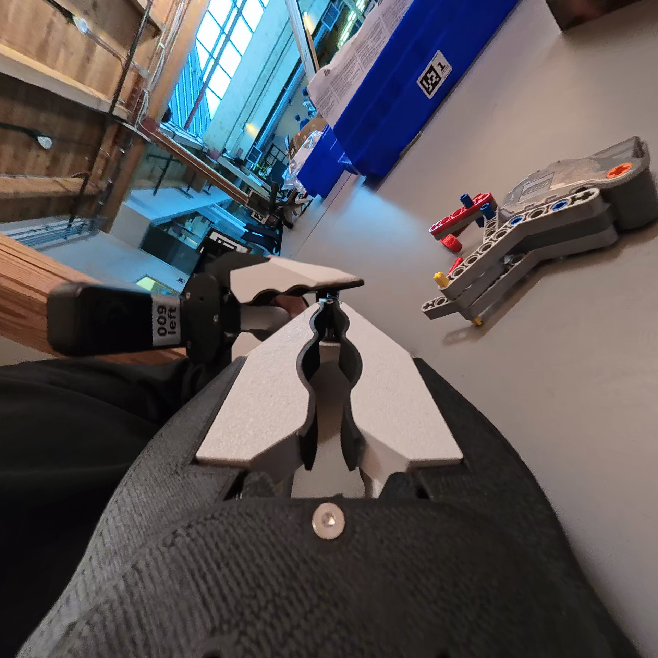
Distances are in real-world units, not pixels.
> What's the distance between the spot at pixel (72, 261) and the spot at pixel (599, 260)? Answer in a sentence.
That's roughly 5105 millimeters.
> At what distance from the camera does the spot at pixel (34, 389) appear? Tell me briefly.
300 millimeters, roughly.
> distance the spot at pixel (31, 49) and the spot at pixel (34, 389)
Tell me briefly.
About 4547 millimeters.
